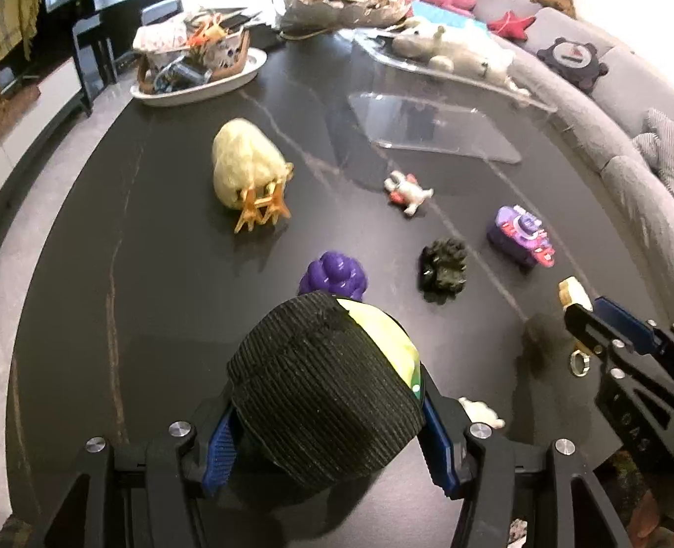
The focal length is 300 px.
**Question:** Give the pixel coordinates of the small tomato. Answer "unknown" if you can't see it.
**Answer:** unknown

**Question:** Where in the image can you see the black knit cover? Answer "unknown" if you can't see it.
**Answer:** (323, 388)

